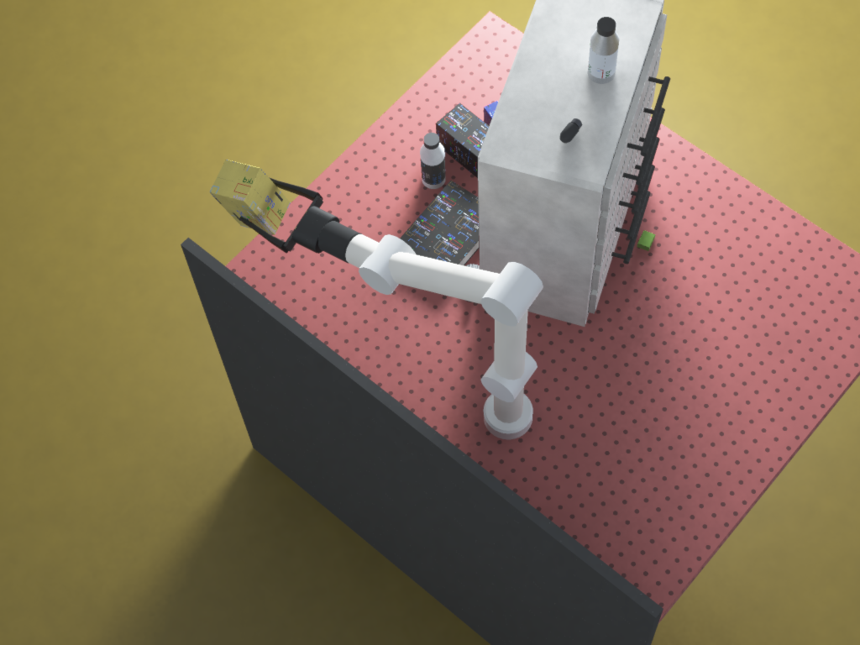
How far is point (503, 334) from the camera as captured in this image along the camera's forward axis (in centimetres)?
242.9

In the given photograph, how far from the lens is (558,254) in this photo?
2.655 metres

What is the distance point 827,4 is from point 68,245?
6.977 feet

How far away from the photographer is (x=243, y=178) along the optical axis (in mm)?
2616

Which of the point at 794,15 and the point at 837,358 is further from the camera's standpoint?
the point at 794,15

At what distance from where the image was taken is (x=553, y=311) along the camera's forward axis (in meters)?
2.842

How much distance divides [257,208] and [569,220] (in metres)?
0.537

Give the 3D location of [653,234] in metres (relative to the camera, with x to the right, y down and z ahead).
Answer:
(0.427, -0.167, 2.925)

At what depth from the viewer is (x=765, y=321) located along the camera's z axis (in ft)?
9.348

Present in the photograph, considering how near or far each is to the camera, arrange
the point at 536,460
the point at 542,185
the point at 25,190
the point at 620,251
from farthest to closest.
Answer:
1. the point at 25,190
2. the point at 620,251
3. the point at 536,460
4. the point at 542,185

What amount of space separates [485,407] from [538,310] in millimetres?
230

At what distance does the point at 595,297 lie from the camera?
2795 millimetres

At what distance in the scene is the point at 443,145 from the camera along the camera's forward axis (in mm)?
3032

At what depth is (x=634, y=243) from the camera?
287.1 centimetres

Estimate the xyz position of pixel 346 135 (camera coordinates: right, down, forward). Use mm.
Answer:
(-219, -491, 4029)

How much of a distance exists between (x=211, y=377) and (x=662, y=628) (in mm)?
1222

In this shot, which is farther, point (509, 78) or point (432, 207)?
point (432, 207)

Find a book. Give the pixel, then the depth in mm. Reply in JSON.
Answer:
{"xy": [447, 227], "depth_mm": 2930}

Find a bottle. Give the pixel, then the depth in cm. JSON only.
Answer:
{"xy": [432, 161], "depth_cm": 292.0}
